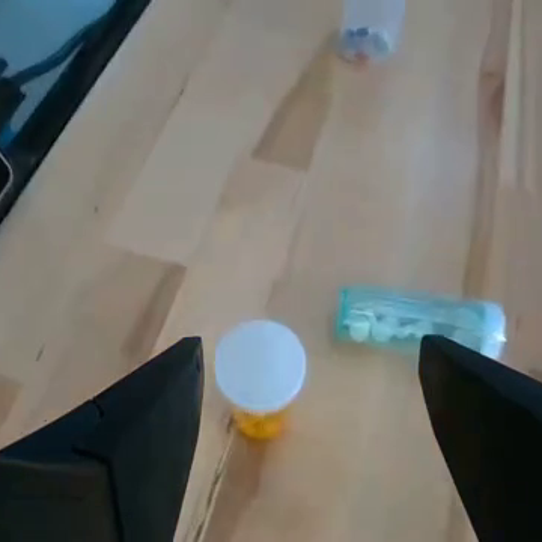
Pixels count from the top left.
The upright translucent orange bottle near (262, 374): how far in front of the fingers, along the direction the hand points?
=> roughly 2.3 centimeters
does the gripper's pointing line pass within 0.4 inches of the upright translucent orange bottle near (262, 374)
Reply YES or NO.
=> NO
